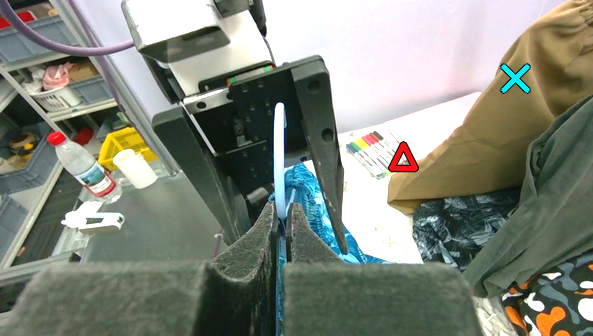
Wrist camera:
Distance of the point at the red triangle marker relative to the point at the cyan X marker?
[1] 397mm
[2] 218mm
1

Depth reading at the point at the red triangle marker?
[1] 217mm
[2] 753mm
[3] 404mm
2

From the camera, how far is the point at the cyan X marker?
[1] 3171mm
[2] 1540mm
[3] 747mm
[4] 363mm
4

